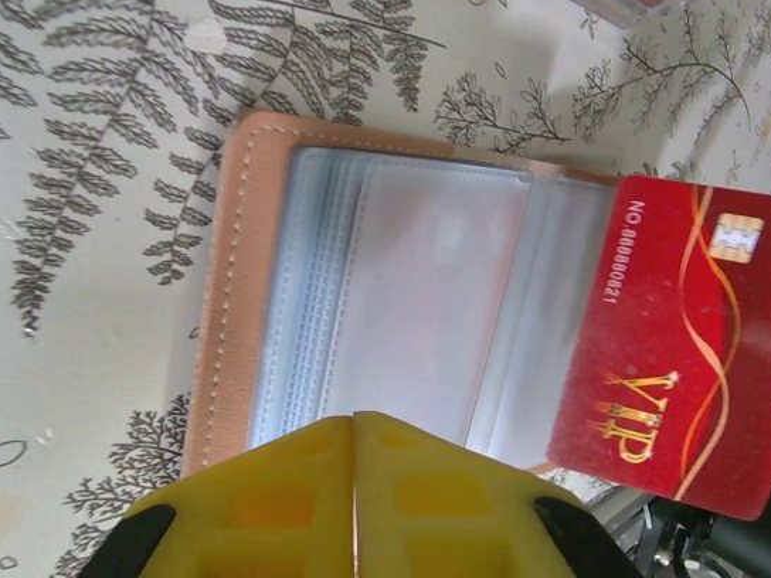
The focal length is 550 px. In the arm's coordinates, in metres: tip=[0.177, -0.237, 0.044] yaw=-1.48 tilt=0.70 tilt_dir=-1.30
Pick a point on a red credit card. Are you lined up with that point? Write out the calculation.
Red credit card: pixel (679, 352)
Going straight down, the gripper lands at: (288, 390)
Offset right in the picture ~ 0.086 m
Offset up in the picture ~ -0.008 m, after correcting for the viewing angle (in raw pixels, the point is above the landing spot)
Picture right, in the arm's axes = (cos(yaw), sin(yaw)) = (cos(-1.48), sin(-1.48)) = (0.091, -0.996)
Picture up, in the arm's axes = (-sin(yaw), cos(yaw)) = (0.996, 0.091)
Move = offset right * picture right + offset up * picture up = 0.086 * (0.091, -0.996) + (-0.008) * (0.996, 0.091) = (0.000, -0.086) m
Target = tip + move = (0.177, -0.237) + (0.000, -0.086) = (0.177, -0.323) m
Distance to move = sqrt(0.000**2 + (-0.086)**2) = 0.086 m
Lined up (within 0.02 m)? 0.086 >= 0.02, so no
